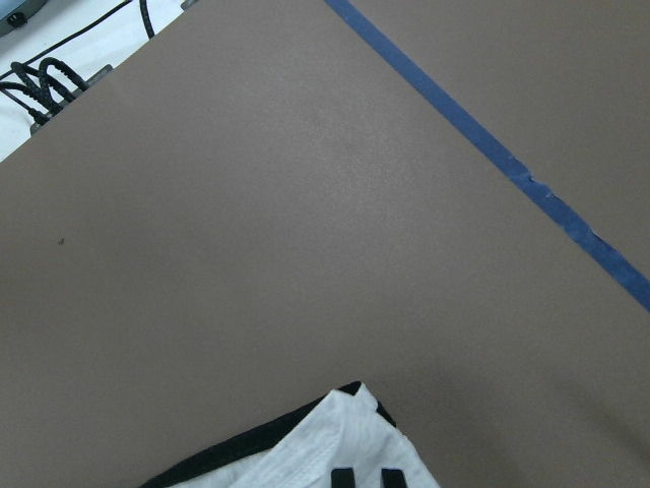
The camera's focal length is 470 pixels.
Estimate the distance between the camera and the striped shoulder at 334,448. [cm] Leave out the unit.
18.5
Estimate the distance between the camera and the point at 431,388. [cm] Leave out the unit.
21.3
Estimate the distance between the camera and the point at 360,83. [cm] Leave out the unit.
26.5
Estimate the distance between the camera and the point at 26,402. [cm] Leave out the unit.
25.2
